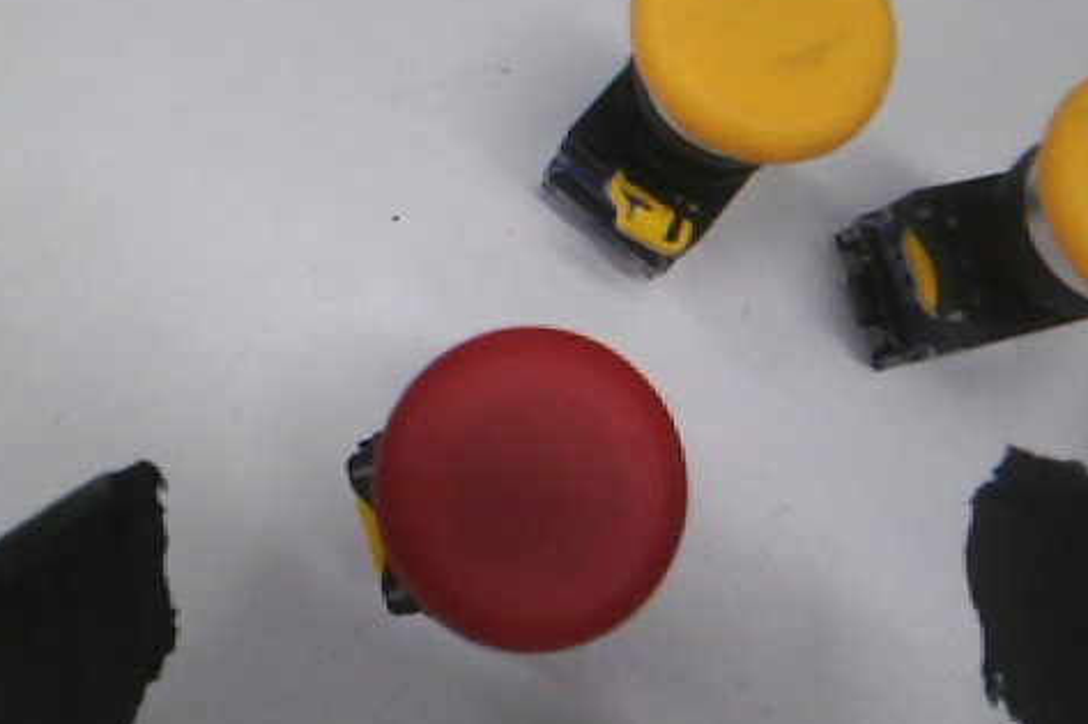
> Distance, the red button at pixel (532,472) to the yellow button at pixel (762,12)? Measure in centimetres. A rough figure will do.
7 centimeters.
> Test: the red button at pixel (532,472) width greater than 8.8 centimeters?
Nope.
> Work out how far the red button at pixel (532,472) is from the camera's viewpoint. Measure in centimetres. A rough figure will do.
14 centimeters.
